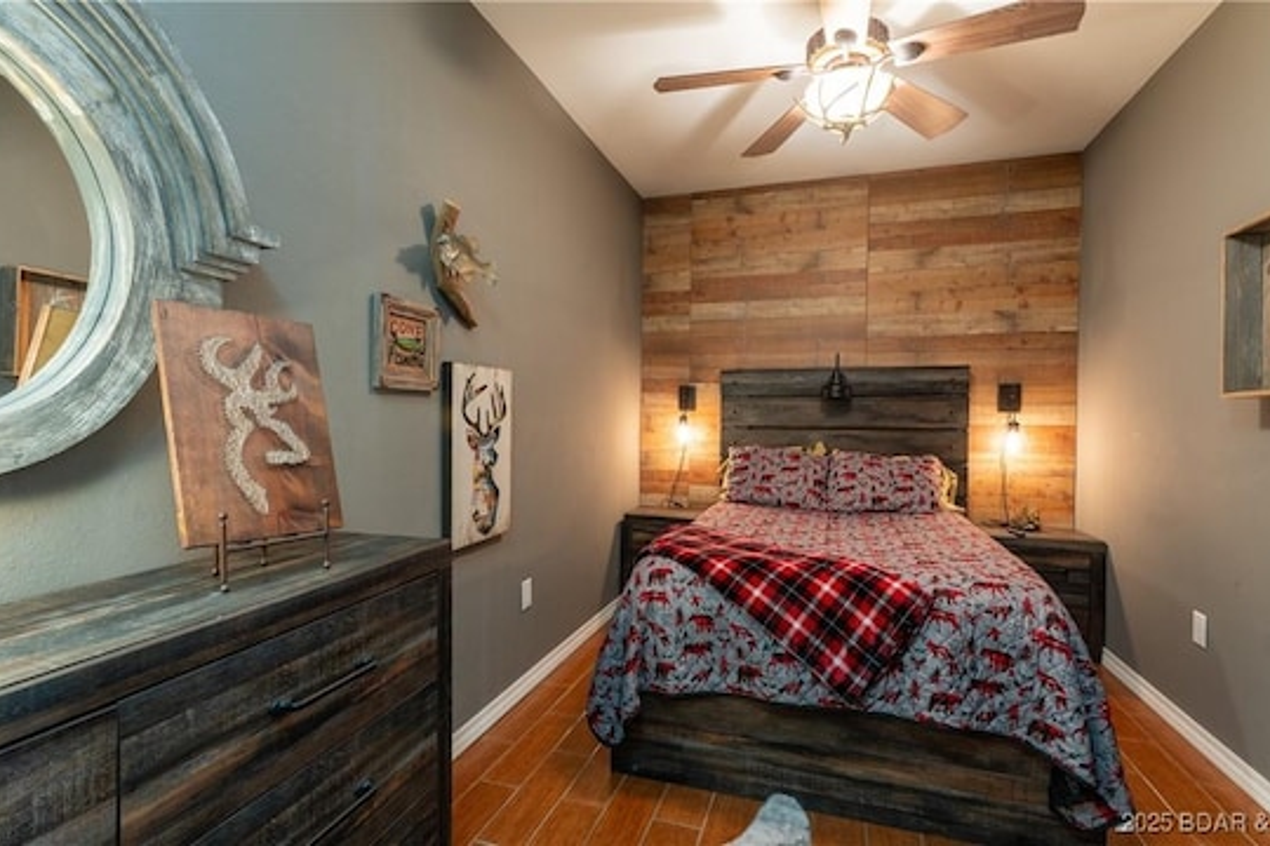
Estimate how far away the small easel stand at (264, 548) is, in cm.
118.0
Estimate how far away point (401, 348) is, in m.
1.874
